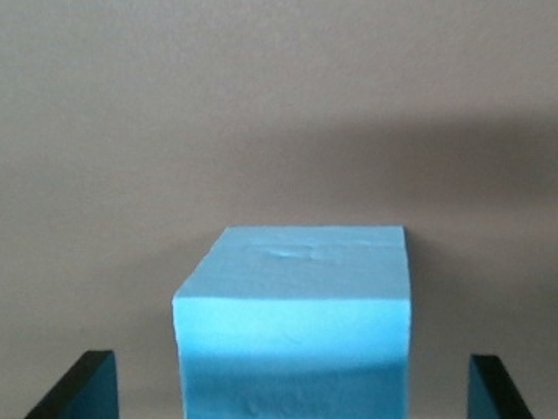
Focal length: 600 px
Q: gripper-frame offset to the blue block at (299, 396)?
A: 0.0 inches right; 0.1 inches down; 0.5 inches back.
